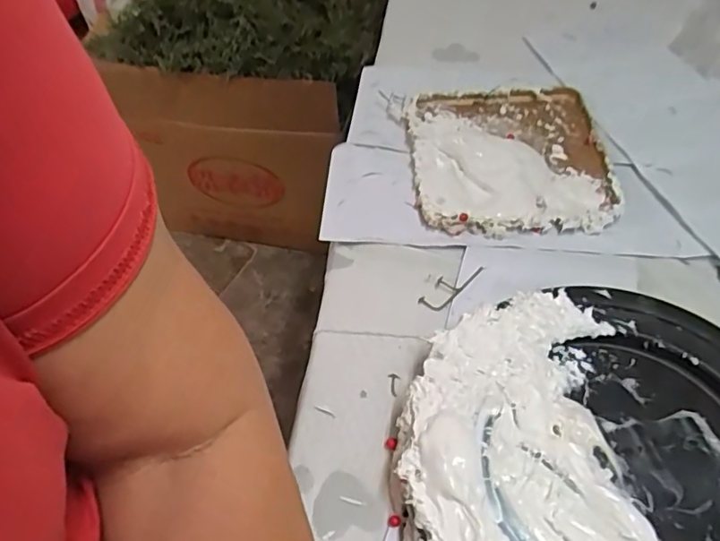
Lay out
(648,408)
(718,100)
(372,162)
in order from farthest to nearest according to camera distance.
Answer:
(718,100)
(372,162)
(648,408)

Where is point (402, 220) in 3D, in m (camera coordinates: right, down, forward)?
(0.040, -0.047, 0.549)

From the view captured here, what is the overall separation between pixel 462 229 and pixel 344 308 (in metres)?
0.136

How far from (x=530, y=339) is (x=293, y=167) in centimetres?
83.6

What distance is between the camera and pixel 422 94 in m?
0.639

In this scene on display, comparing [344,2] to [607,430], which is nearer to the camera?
[607,430]

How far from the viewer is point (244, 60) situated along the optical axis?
3.379 ft

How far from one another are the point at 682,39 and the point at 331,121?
587 millimetres

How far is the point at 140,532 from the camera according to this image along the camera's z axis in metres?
0.223

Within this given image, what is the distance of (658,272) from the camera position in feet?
1.684

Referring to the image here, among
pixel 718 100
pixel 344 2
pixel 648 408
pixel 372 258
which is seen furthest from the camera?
pixel 344 2

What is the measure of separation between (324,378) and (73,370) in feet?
0.919

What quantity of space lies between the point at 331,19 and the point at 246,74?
194mm

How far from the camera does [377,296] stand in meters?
0.504

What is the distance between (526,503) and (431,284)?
19.6 centimetres

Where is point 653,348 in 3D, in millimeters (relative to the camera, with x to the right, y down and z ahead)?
(218, 58, 429)

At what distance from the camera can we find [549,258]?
1.706 feet

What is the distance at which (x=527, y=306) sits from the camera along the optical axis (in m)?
0.440

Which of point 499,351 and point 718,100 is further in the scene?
point 718,100

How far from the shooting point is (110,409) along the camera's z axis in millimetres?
198

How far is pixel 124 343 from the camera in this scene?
0.634 ft

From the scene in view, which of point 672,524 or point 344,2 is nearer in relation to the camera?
point 672,524

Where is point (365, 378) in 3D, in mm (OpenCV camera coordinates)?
(5, 85, 453)
